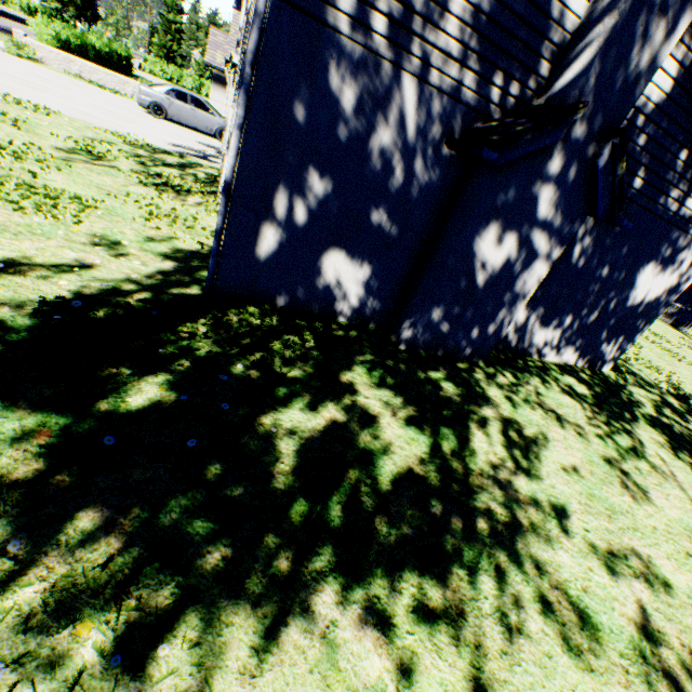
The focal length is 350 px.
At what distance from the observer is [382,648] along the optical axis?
7.58ft

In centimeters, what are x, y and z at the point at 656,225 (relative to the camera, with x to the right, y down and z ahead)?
(611, -237, 680)

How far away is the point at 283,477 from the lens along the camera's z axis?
3104mm

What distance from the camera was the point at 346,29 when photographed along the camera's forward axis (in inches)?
150

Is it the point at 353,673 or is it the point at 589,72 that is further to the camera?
the point at 589,72

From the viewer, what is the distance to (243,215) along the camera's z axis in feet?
15.3

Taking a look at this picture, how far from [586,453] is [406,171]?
510 cm

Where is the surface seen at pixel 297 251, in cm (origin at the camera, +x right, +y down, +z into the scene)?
(-72, -141, 515)

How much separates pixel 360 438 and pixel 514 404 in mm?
3358

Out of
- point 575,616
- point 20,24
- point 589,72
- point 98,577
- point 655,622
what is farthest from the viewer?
point 20,24

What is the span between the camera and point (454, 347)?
253 inches

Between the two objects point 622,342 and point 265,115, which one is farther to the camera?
point 622,342

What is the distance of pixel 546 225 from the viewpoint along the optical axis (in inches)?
211

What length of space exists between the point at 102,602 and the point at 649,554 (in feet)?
17.8

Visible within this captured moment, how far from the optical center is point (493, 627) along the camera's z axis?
269 centimetres

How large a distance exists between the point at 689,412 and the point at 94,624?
41.8 ft

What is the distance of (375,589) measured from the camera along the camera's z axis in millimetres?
2600

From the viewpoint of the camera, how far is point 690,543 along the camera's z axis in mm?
4492

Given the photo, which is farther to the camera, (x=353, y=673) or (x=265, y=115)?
(x=265, y=115)

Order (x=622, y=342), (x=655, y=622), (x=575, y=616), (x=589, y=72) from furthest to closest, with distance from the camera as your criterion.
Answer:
(x=622, y=342), (x=589, y=72), (x=655, y=622), (x=575, y=616)

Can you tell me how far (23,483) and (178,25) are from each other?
7428 centimetres

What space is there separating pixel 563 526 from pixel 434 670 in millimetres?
2457

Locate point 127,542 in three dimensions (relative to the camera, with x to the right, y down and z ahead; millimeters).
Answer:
(-1441, 1292, 2277)
